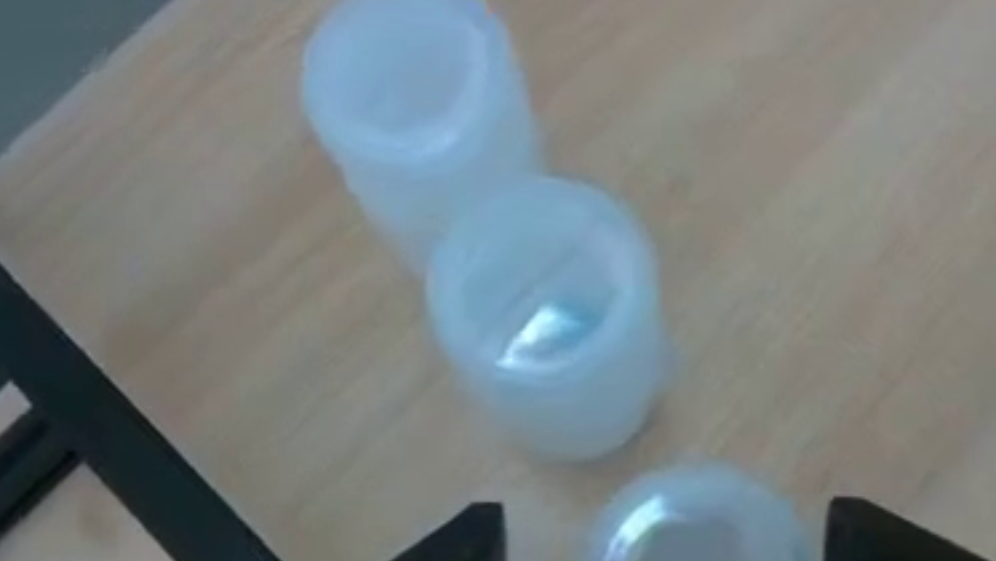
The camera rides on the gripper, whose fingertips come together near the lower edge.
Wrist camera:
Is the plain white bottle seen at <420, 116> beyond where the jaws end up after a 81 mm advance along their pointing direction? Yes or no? no
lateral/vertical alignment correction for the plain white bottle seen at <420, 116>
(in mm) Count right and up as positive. -34, 50
